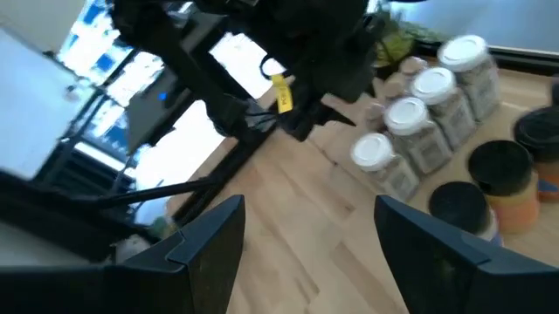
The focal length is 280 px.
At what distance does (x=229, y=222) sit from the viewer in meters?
0.08

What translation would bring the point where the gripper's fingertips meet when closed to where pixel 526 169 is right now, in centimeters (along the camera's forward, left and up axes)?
(10.8, -17.7, 1.0)

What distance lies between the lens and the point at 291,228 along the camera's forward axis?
53.5cm

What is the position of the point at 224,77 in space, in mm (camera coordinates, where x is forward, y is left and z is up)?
(941, 203, 273)

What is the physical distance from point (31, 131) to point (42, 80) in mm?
501

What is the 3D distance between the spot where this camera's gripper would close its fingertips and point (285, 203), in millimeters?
476

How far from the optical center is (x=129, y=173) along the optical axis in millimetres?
3165

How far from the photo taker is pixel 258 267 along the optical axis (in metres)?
0.53

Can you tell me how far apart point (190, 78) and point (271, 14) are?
12.80 inches

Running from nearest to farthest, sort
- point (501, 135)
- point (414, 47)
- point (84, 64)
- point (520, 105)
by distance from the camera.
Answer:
point (501, 135) < point (520, 105) < point (414, 47) < point (84, 64)

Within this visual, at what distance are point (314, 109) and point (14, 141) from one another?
2948mm

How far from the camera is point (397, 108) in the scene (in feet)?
1.08

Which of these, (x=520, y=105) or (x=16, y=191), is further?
(x=16, y=191)

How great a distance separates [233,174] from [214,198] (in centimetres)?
8.3

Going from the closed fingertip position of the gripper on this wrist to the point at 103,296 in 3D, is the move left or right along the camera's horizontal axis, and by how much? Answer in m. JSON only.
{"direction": "left", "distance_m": 0.033}

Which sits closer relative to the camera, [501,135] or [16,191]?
[501,135]

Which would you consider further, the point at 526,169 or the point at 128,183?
the point at 128,183

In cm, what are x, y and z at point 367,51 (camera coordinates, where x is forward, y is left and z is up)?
(29.1, -8.5, 11.2)

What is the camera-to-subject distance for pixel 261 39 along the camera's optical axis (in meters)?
0.29

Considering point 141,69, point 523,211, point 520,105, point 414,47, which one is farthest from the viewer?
point 141,69

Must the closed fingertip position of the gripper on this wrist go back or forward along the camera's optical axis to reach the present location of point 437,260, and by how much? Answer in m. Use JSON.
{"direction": "back", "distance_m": 0.040}

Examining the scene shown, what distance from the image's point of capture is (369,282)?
397 millimetres

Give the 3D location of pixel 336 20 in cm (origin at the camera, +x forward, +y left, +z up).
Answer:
(23.7, -4.4, 11.7)

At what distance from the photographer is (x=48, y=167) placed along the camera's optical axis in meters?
2.40

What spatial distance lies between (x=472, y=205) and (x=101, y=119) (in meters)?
3.34

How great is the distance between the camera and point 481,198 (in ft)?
0.73

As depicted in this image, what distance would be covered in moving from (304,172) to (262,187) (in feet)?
0.38
